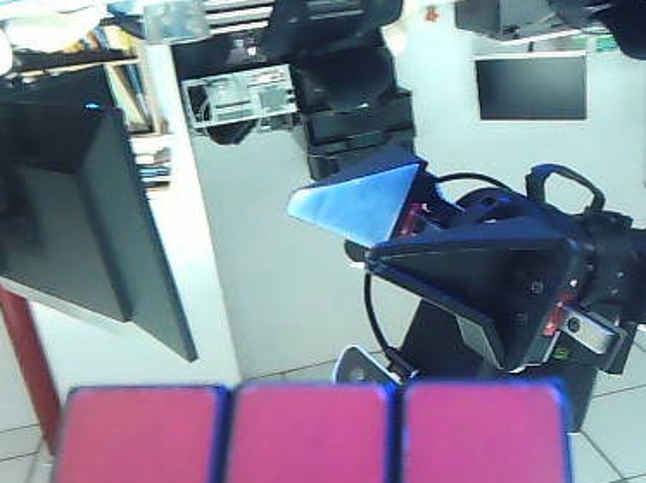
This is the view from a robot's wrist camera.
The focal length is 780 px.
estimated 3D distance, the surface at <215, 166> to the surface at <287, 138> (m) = 0.3
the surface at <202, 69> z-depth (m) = 3.1
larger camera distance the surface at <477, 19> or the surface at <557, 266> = surface at <477, 19>
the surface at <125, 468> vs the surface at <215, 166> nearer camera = surface at <125, 468>
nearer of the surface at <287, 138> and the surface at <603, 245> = surface at <603, 245>
